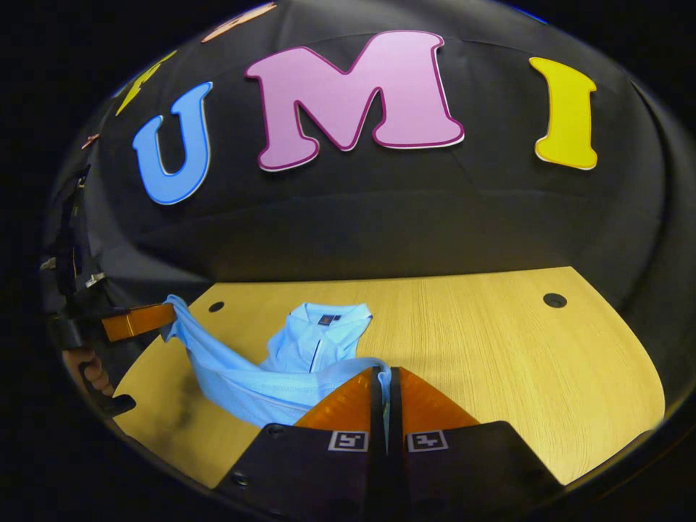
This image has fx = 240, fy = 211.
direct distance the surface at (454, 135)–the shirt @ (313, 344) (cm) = 46
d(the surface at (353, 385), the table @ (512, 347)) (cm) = 29
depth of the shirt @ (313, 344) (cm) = 36
